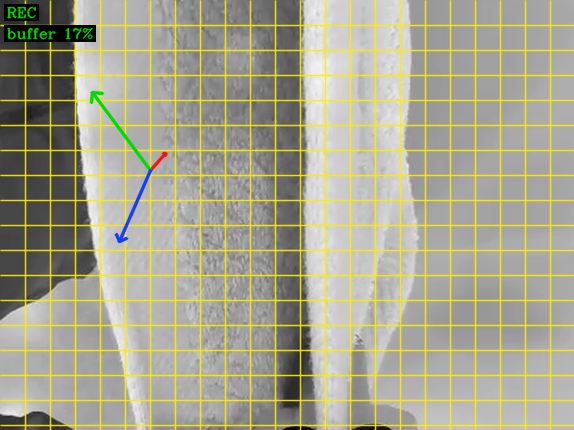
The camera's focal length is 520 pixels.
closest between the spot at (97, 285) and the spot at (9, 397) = spot at (97, 285)
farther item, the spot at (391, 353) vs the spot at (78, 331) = spot at (78, 331)
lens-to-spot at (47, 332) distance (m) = 1.94
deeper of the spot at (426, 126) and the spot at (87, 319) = spot at (87, 319)
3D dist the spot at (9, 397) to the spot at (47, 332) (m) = 0.59
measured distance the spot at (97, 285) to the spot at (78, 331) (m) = 0.25
